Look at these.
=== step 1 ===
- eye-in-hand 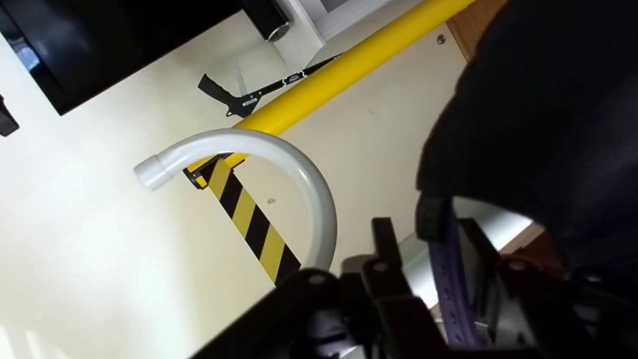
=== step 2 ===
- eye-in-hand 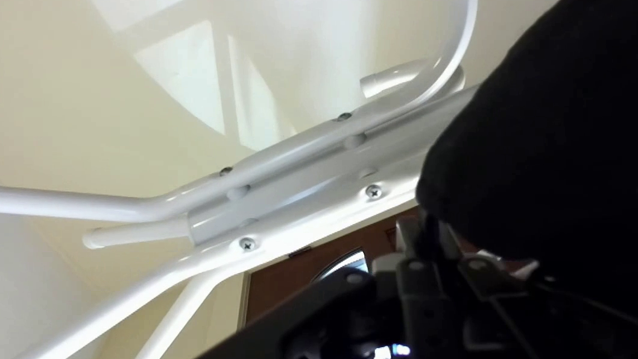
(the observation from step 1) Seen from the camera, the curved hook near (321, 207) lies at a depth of 25 cm.
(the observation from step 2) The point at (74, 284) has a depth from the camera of 183 cm.
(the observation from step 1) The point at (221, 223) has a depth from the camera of 154 cm.
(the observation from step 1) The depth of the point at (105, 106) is 141 cm.
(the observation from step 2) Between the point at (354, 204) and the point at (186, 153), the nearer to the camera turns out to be the point at (354, 204).
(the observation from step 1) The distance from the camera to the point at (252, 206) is 78 cm.
